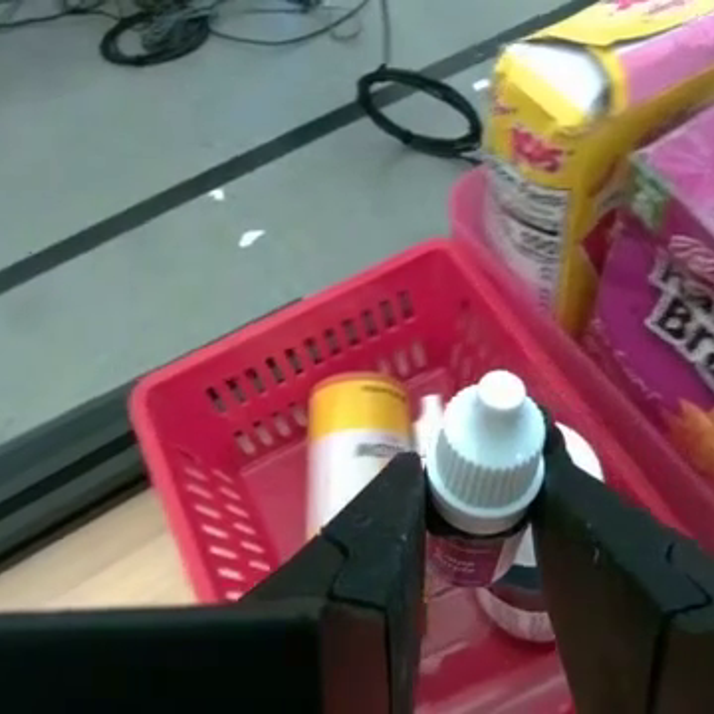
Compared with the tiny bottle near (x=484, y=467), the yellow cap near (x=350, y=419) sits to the left in the photo.
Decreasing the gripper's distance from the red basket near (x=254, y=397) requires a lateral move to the left.
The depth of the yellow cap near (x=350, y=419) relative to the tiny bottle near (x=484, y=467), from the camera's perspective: farther.
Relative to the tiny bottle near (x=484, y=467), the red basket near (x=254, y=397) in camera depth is farther.
